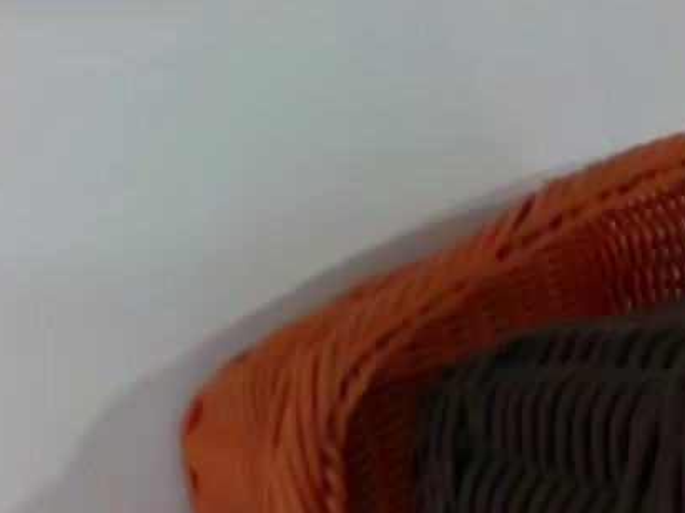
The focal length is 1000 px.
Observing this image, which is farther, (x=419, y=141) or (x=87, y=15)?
(x=419, y=141)

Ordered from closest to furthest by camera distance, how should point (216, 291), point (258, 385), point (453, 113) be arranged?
point (258, 385) < point (216, 291) < point (453, 113)

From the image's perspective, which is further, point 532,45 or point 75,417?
point 532,45

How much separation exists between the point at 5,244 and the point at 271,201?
90 millimetres

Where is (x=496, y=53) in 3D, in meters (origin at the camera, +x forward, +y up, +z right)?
(0.398, 0.080, 0.061)

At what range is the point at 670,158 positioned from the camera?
33.0cm

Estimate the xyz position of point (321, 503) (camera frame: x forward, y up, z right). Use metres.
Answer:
(0.227, -0.056, -0.005)

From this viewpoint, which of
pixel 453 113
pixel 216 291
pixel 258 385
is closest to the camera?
pixel 258 385

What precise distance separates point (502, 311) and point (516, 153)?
71 millimetres

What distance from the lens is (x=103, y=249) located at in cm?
28.1

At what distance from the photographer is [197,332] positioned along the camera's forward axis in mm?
306

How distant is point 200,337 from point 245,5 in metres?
0.10

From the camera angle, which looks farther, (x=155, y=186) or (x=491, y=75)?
(x=491, y=75)

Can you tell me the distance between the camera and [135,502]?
0.969 feet

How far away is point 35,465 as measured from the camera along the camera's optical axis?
27.2cm

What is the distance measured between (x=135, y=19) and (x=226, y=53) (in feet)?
0.11

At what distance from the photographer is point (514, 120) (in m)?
0.41

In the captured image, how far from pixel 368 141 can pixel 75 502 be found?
0.15 metres

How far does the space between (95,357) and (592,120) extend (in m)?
0.26

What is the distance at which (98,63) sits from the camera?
0.28 metres

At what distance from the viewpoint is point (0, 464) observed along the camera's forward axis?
0.27 meters

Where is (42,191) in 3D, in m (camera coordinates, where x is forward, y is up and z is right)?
(0.267, 0.017, -0.079)

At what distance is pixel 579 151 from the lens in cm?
44.4
